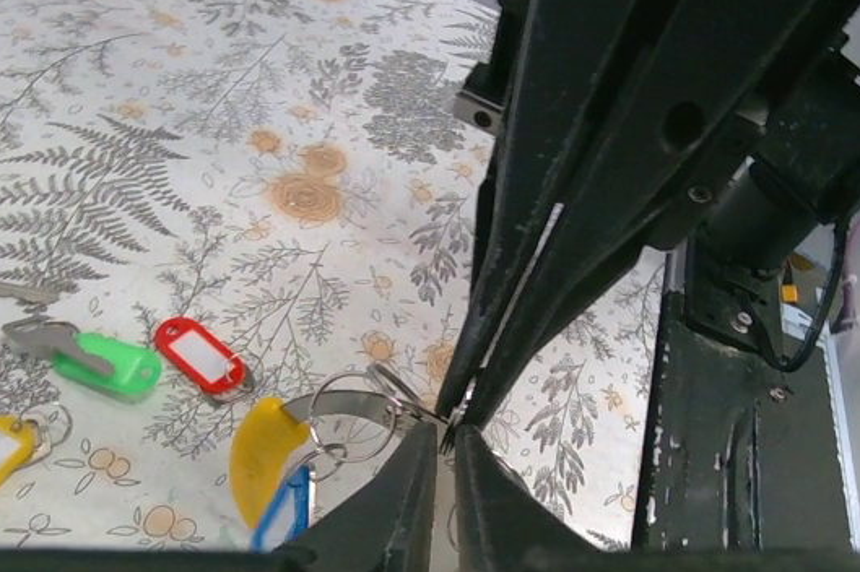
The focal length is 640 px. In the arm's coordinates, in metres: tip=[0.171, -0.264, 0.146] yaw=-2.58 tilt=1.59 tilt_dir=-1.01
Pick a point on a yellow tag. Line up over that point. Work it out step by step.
Yellow tag: pixel (0, 444)
Where the gripper would land: (441, 433)
Offset right in the picture: about -0.142 m
Offset up in the picture: about 0.048 m
Picture right, in the arm's axes = (cos(yaw), sin(yaw)) = (cos(-2.58), sin(-2.58)) = (-0.846, -0.533)
Picture up, in the arm's axes = (-sin(yaw), cos(yaw)) = (0.533, -0.846)
Move = offset right * picture right + offset up * picture up = -0.142 * (-0.846, -0.533) + 0.048 * (0.533, -0.846) = (0.146, 0.035) m
Goal = tip + move = (0.171, -0.264) + (0.146, 0.035) = (0.317, -0.229) m
Distance to move = sqrt(0.146^2 + 0.035^2) = 0.150 m
Already lined up (within 0.02 m)? 0.150 >= 0.02, so no
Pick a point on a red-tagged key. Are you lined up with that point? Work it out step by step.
Red-tagged key: pixel (184, 342)
Where the gripper would land: (441, 433)
Offset right in the picture: about -0.091 m
Offset up in the picture: about 0.114 m
Picture right, in the arm's axes = (cos(yaw), sin(yaw)) = (cos(-2.58), sin(-2.58)) = (-0.846, -0.533)
Picture up, in the arm's axes = (-sin(yaw), cos(yaw)) = (0.533, -0.846)
Move = offset right * picture right + offset up * picture up = -0.091 * (-0.846, -0.533) + 0.114 * (0.533, -0.846) = (0.138, -0.048) m
Goal = tip + move = (0.171, -0.264) + (0.138, -0.048) = (0.309, -0.312) m
Distance to move = sqrt(0.138^2 + (-0.048)^2) = 0.146 m
Lined up (within 0.02 m)? 0.146 >= 0.02, so no
